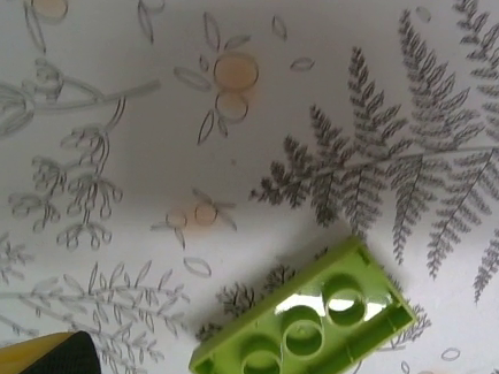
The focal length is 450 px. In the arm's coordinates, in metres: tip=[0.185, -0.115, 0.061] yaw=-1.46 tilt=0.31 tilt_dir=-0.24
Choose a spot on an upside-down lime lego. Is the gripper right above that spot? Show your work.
Upside-down lime lego: pixel (301, 340)
Going straight down, the gripper lands at: (296, 277)
Error right in the picture ≈ 0.002 m
Error up in the picture ≈ -0.021 m
Picture right, in the arm's axes = (cos(yaw), sin(yaw)) = (cos(-1.46), sin(-1.46)) = (0.111, -0.994)
Picture up, in the arm's axes = (-sin(yaw), cos(yaw)) = (0.994, 0.111)
Move = error right × picture right + error up × picture up = 0.002 × (0.111, -0.994) + (-0.021) × (0.994, 0.111) = (-0.021, -0.004) m
Target = tip + move = (0.185, -0.115) + (-0.021, -0.004) = (0.164, -0.119) m
Distance to move = √((-0.021)² + (-0.004)²) = 0.021 m
Lined up (within 0.02 m)? 0.021 ≥ 0.02, so no
